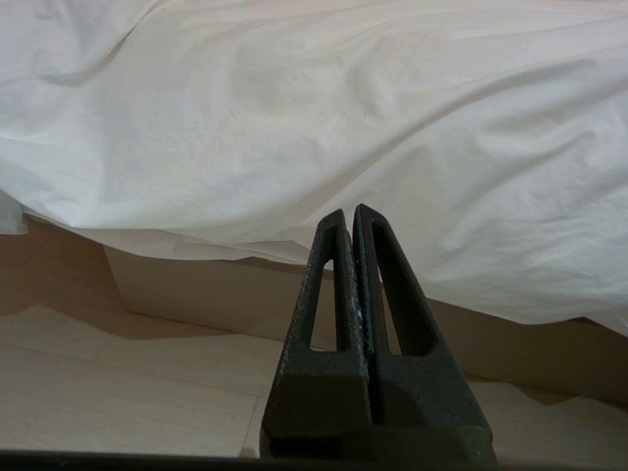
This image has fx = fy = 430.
* **sensor-to-surface at <51, 377> distance:** 33 inches
* **sensor-to-surface at <441, 131> distance:** 17 inches
* **closer to camera (the surface at <128, 311> vs the surface at <78, 33>):** the surface at <78, 33>
* **farther object (the surface at <235, 436> | the surface at <140, 248>):** the surface at <235, 436>
* **the surface at <78, 33> to the surface at <51, 377> straight line:** 26 inches
